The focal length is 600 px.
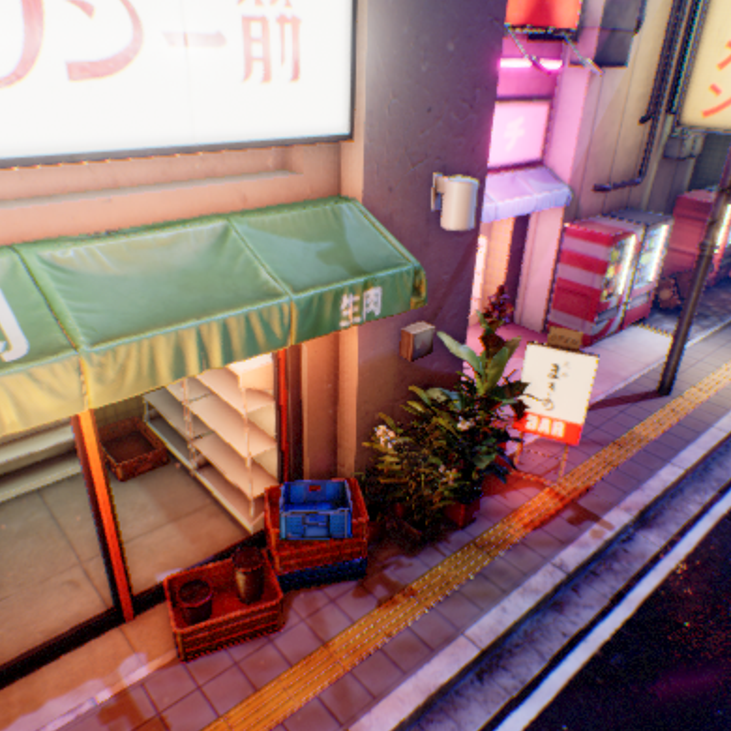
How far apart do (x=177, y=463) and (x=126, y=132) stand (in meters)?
4.77

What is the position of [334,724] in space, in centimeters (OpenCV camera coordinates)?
(-24, 282, 465)

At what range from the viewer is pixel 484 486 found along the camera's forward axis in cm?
732

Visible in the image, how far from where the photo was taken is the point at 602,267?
1024 cm

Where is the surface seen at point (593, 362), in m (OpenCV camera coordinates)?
(2.57, -0.03, 6.77)

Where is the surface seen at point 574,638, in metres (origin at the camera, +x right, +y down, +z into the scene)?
(1.99, 2.60, 5.67)

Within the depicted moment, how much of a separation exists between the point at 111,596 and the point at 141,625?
19.3 inches

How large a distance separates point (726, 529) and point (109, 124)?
757 cm

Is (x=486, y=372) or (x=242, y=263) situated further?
(x=486, y=372)

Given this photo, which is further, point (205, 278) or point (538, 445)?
point (538, 445)

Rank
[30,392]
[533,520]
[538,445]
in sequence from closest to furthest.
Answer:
[30,392] < [533,520] < [538,445]

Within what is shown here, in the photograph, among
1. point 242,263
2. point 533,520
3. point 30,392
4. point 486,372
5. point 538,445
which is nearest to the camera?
point 30,392

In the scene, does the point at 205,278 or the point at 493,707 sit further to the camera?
the point at 493,707

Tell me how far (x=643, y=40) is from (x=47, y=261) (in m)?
10.5

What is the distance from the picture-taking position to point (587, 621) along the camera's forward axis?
19.1 feet

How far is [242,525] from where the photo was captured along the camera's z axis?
659cm

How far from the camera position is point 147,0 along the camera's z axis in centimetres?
350

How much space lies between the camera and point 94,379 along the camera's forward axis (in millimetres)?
3211

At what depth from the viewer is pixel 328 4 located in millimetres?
4258

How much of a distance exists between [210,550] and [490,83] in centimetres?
531

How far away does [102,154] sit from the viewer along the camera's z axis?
3.64m

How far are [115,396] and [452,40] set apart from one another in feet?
12.8

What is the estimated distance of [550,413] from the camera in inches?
285
